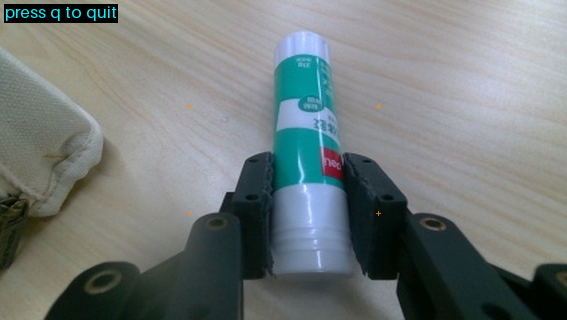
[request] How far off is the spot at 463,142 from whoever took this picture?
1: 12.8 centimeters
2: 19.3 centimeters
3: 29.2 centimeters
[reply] 1
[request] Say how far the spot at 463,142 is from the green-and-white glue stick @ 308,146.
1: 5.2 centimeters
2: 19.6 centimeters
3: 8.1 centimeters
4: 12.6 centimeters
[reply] 3
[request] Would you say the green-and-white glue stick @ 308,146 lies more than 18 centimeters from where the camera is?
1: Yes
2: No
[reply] 2
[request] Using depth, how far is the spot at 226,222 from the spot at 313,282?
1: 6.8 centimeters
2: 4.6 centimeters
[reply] 2
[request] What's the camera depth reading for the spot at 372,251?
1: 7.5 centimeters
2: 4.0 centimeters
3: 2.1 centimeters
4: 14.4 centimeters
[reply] 1
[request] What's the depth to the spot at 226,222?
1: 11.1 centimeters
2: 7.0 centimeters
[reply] 2
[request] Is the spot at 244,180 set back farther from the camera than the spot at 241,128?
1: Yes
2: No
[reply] 2
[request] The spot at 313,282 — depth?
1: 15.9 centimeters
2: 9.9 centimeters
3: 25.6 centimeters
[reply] 2
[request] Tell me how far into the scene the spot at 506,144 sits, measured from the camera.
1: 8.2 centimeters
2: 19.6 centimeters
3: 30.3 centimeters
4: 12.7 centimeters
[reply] 4
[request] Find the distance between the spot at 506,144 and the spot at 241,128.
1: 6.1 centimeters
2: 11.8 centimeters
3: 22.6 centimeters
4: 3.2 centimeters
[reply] 2
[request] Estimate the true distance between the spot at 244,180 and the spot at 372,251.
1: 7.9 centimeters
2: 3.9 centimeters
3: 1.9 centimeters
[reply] 2
